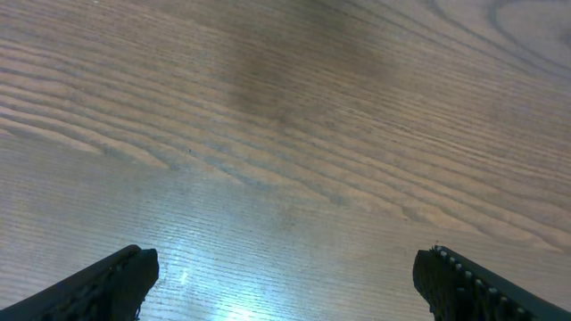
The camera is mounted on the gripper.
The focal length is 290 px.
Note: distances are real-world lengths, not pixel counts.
Distance (the point at (x=284, y=163), the point at (x=178, y=132))	10.5 centimeters.
distance from the point at (x=299, y=51) to the point at (x=360, y=231)	19.4 centimeters.
the point at (x=284, y=163) camera range	28.9 centimeters.
spatial distance the point at (x=461, y=122) to the point at (x=125, y=296)	34.4 centimeters.
